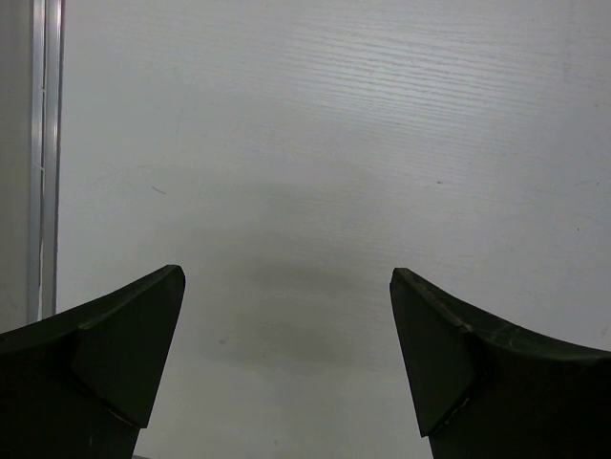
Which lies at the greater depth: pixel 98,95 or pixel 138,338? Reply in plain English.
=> The more distant is pixel 98,95.
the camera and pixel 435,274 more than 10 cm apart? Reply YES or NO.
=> YES
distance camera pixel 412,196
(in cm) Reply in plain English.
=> Pixel 412,196 sits about 28.2 cm away.
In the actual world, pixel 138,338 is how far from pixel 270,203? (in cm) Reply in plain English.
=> Straight line: 19.4 cm.
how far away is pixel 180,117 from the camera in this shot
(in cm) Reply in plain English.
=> That's 29.1 cm.
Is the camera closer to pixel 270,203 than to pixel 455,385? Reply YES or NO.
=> NO
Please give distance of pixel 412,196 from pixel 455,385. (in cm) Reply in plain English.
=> Around 21.0 cm.
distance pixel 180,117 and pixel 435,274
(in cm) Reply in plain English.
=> The distance is about 23.3 cm.
